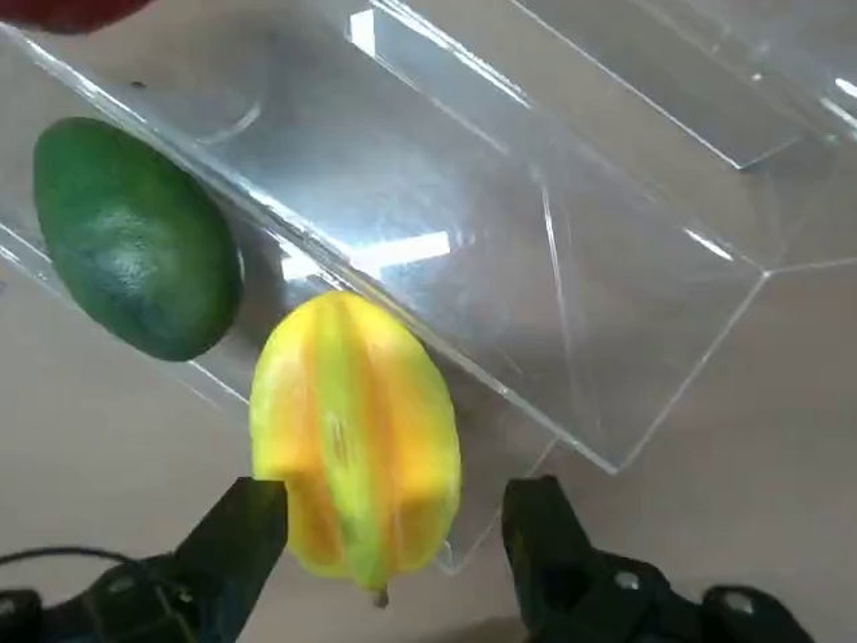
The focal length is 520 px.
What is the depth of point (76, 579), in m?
0.255
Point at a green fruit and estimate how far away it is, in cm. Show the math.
Location: (141, 247)
Edges: (37, 142), (226, 331)
Size in the image = sqrt((226 - 37)**2 + (331 - 142)**2) = 267 px
Physical size ~ 9.0 cm
Distance from the camera = focal length * physical size / size in the image = 520 * 9.0 / 267 = 17.5 cm
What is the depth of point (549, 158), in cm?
24.5
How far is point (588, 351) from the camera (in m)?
0.249
